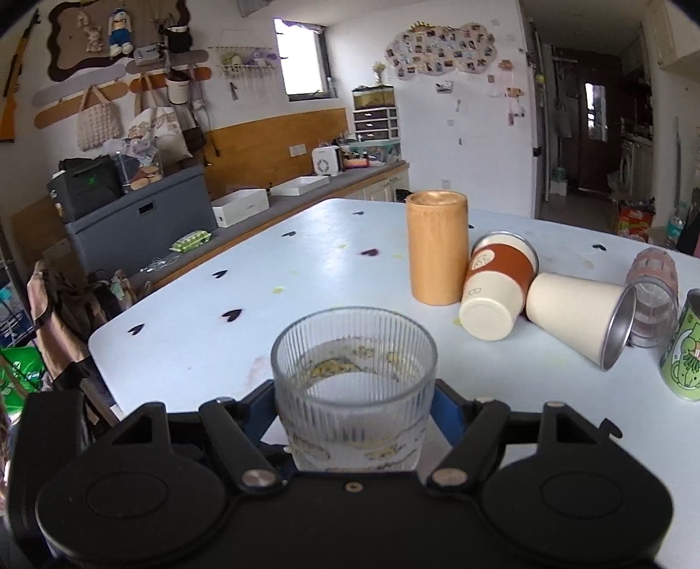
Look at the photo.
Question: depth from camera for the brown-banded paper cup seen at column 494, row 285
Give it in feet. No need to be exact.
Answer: 1

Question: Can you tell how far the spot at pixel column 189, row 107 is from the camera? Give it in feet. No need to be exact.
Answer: 5

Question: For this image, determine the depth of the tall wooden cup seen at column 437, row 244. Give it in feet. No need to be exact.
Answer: 1

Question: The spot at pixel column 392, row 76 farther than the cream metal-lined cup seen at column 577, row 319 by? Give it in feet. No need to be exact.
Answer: 6

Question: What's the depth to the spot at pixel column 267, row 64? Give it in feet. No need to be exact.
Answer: 6

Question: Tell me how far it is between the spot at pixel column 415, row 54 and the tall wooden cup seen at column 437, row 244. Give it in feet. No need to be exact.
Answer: 8

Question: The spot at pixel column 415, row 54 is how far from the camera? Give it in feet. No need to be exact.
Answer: 7

